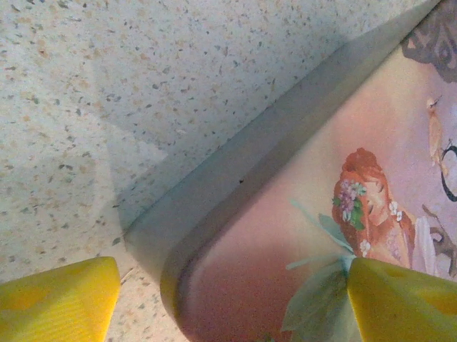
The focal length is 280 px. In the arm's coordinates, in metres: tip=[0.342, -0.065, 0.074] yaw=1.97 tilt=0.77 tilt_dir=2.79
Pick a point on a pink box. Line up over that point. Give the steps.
Pink box: pixel (271, 257)
Going straight down, the gripper lands at: (232, 272)
Offset right in the picture ≈ 0.002 m
Offset up in the picture ≈ 0.009 m
Picture right, in the arm's axes = (cos(yaw), sin(yaw)) = (cos(1.97), sin(1.97)) = (-0.389, 0.921)
Picture up, in the arm's axes = (-sin(yaw), cos(yaw)) = (-0.921, -0.389)
Move = offset right × picture right + offset up × picture up = 0.002 × (-0.389, 0.921) + 0.009 × (-0.921, -0.389) = (-0.009, -0.002) m
Goal = tip + move = (0.342, -0.065) + (-0.009, -0.002) = (0.333, -0.067) m
Length of the move = √((-0.009)² + (-0.002)²) = 0.009 m
Lined up before moving (within 0.02 m)? 0.009 < 0.02, so yes
